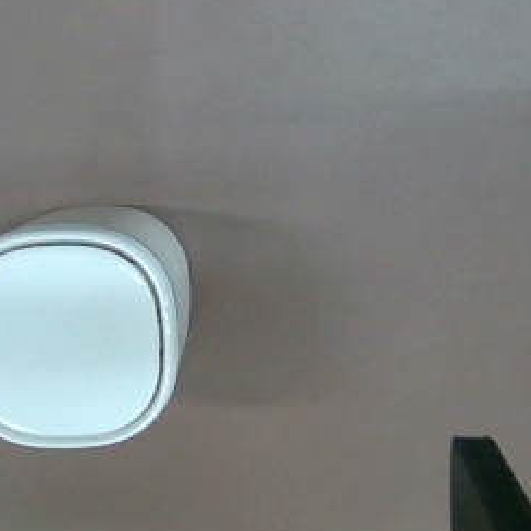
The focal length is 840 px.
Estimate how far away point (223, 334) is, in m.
0.625
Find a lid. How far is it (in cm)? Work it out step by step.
Pixel: (59, 320)
Edge pixels: (58, 244), (58, 445)
Apparent span = 445 − 244 = 201 px
True span ≈ 12.0 cm
Distance = focal length × true span / apparent span = 840 × 12.0 / 201 = 50.1 cm
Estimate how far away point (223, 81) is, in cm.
61.0
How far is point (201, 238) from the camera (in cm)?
61.9
